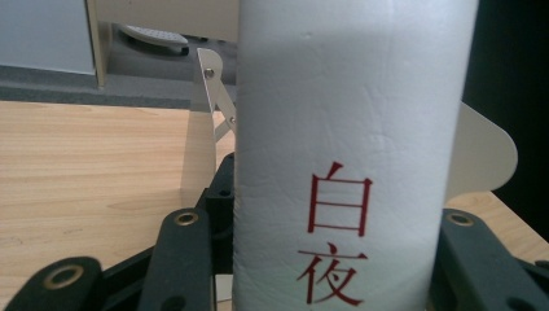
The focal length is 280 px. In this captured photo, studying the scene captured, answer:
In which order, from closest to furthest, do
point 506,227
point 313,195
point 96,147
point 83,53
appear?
1. point 313,195
2. point 96,147
3. point 506,227
4. point 83,53

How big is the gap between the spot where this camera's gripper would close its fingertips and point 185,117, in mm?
359

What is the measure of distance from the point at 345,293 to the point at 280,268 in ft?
0.053

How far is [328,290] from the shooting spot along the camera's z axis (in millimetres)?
65

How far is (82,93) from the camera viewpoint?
1.264 m

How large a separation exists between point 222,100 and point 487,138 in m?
0.290

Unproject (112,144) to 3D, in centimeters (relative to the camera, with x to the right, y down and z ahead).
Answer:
(-20.4, -1.4, 35.1)

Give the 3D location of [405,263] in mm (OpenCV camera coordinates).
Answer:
(30, 24, 63)

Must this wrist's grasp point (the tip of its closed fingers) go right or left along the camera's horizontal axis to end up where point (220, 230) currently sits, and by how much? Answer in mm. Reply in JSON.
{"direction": "left", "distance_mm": 25}

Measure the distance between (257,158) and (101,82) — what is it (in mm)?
1562

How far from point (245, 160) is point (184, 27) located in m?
1.550

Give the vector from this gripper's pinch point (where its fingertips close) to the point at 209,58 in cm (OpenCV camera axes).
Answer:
(-6.6, -9.1, 12.7)

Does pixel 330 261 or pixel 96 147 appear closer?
pixel 330 261

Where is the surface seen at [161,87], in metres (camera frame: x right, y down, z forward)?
(-0.599, -0.360, 1.479)

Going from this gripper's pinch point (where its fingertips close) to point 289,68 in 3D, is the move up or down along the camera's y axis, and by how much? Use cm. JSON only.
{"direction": "up", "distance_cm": 2.4}

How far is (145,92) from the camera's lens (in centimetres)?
140.7

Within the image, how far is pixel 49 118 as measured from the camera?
13.89 inches

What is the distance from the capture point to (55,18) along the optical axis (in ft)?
3.689

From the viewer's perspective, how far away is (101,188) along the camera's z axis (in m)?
0.302

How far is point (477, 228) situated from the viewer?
2.73 inches

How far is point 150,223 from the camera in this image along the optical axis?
28.9 cm

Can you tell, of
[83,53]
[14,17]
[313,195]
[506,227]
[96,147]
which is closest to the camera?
[313,195]

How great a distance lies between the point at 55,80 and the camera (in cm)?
125.0

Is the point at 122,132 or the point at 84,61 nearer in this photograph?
the point at 122,132

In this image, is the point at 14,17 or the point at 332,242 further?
the point at 14,17

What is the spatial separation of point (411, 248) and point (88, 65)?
5.174 ft
